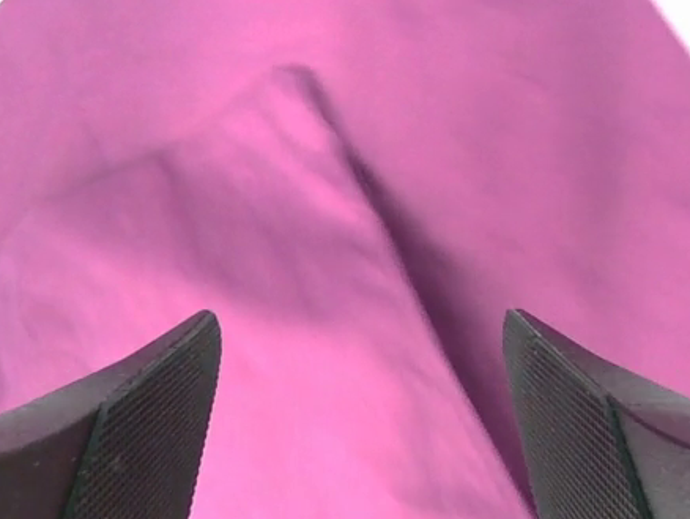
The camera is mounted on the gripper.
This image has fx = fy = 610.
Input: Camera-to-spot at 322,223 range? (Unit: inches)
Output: 12.4 inches
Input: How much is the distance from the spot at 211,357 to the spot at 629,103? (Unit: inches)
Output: 8.7 inches
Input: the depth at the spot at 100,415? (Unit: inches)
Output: 3.4 inches
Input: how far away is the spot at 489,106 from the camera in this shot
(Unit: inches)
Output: 11.5 inches
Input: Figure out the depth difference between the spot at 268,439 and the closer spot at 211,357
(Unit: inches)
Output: 6.5 inches
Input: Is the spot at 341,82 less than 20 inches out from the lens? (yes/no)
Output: yes
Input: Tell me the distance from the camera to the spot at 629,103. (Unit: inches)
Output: 10.5 inches
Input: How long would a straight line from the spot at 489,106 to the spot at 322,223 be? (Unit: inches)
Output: 4.0 inches
